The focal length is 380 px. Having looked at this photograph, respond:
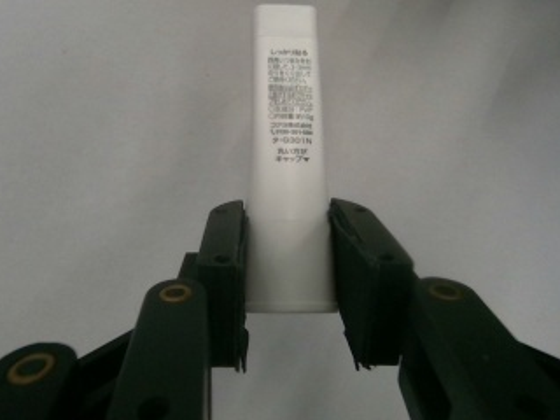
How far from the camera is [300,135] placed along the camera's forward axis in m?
0.088

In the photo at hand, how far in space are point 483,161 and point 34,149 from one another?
187 millimetres

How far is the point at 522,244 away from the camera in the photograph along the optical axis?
167 millimetres

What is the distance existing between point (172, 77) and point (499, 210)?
150 millimetres

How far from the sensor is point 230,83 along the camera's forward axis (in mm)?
162

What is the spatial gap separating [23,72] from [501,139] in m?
0.208

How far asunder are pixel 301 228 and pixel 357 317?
0.023 m

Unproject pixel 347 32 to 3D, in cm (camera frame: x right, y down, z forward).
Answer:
(3.1, -8.3, 18.1)

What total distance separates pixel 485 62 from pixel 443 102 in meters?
0.035

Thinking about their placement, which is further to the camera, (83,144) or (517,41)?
(517,41)

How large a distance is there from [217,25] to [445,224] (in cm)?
13.1

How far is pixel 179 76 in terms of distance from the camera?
15.8cm

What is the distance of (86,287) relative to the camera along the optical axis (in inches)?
5.05

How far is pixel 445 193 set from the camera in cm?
16.7

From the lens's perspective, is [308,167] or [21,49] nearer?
[308,167]

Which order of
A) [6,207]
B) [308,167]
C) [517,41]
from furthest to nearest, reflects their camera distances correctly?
[517,41] > [6,207] > [308,167]

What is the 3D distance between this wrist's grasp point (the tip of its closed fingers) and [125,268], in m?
0.060

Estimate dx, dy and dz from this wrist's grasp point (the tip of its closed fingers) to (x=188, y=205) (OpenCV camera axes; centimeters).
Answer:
(-3.5, -0.9, 3.0)

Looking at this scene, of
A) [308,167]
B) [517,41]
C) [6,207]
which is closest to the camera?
[308,167]

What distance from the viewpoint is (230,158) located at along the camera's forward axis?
152 millimetres

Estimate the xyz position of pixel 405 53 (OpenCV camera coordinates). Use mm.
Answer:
(58, -74, 184)

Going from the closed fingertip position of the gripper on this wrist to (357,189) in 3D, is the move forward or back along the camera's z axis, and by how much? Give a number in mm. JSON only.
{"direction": "forward", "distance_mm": 46}

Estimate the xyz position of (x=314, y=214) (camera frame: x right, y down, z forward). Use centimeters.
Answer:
(0.8, 0.1, 8.7)

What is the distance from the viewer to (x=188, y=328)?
0.059 meters

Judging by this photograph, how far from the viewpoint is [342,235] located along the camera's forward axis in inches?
3.29

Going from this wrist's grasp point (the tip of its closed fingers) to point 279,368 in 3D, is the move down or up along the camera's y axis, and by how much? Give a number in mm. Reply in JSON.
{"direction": "down", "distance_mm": 48}
